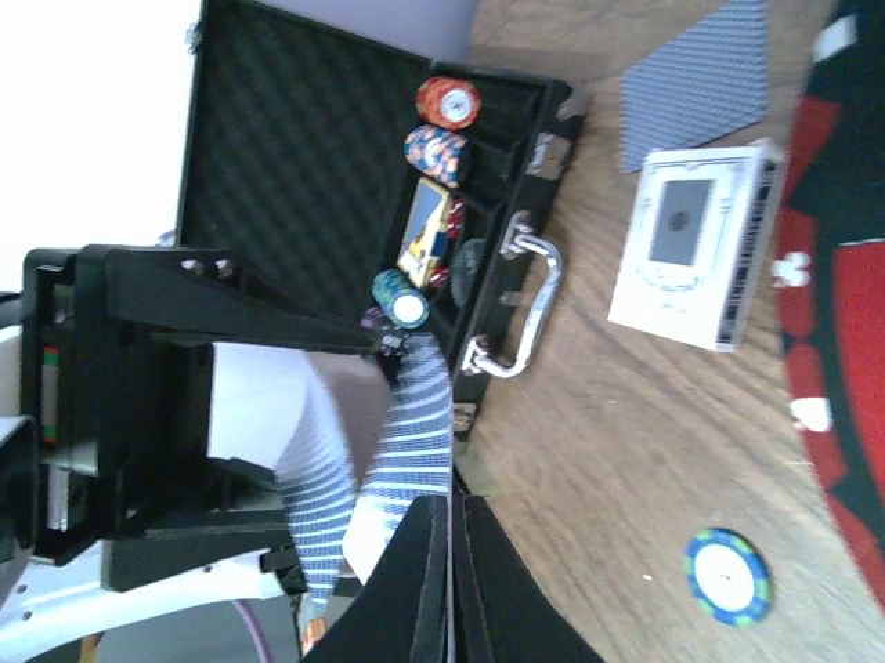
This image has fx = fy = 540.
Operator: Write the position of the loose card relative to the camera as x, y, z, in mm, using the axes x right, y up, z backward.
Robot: [134, 128, -275]
